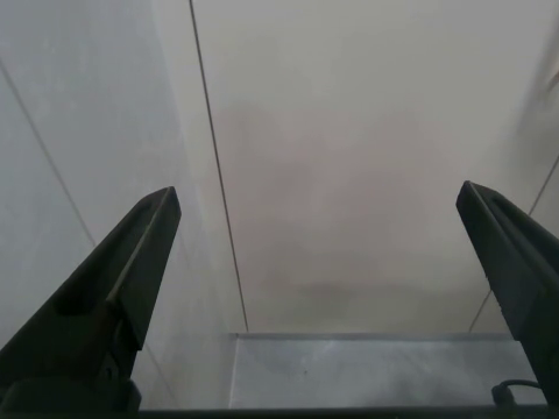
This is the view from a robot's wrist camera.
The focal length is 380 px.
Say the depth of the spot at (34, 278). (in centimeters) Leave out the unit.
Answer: 19.5
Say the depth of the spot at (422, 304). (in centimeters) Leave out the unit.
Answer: 61.8
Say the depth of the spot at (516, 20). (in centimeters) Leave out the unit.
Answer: 32.7
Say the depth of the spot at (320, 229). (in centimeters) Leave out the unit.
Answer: 50.4
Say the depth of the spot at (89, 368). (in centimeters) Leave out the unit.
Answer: 7.0
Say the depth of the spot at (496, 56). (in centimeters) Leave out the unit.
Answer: 34.9
